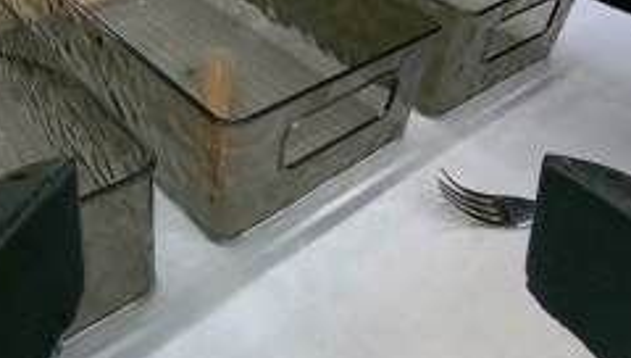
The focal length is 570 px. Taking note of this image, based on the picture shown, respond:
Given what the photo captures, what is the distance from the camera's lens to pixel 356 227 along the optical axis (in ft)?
0.991

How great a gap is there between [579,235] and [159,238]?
0.731 ft

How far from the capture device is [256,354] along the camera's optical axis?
242 mm

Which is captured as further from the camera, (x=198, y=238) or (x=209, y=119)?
(x=198, y=238)

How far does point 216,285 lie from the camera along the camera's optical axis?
26.3 cm

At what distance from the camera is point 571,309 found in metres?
0.091

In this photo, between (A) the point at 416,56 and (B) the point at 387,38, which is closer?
(A) the point at 416,56

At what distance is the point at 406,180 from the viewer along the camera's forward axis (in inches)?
13.12

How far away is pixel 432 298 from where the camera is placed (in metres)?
0.276

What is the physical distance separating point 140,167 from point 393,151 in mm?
176

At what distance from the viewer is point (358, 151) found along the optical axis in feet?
1.066

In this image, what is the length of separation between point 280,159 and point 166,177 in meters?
0.063

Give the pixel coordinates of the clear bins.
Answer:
[232, 67]

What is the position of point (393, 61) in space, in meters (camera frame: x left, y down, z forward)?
(-0.038, -0.059, 0.290)

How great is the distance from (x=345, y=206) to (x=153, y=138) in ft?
0.353

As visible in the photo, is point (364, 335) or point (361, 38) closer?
point (364, 335)

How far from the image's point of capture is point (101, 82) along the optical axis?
29.9 centimetres

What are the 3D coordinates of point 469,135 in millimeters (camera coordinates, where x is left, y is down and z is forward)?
(-97, -28, 372)
